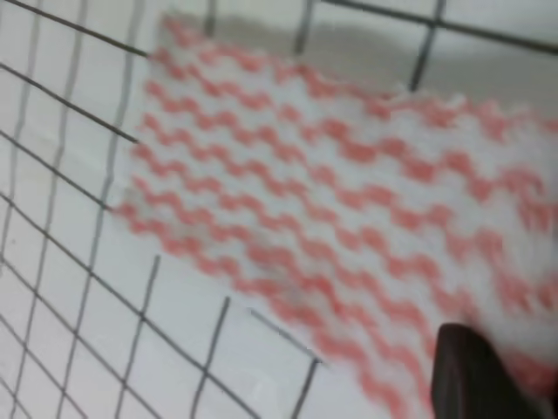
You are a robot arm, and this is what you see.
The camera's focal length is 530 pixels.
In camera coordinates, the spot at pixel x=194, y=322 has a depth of 0.246 metres.
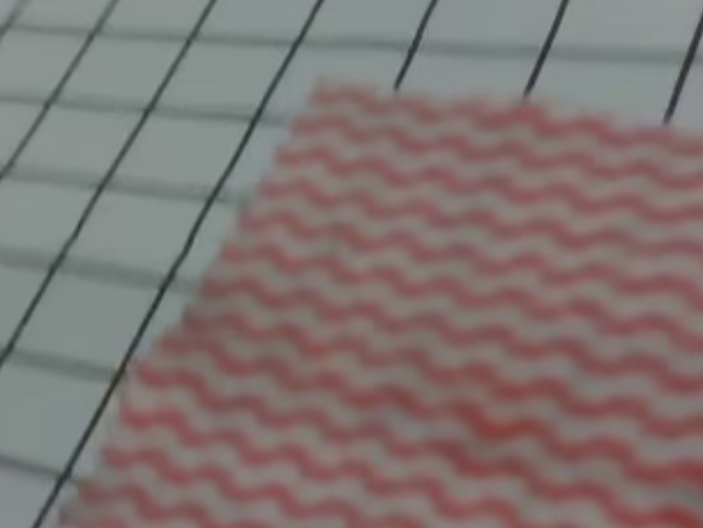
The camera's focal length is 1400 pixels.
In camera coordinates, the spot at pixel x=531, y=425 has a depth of 0.395 metres.
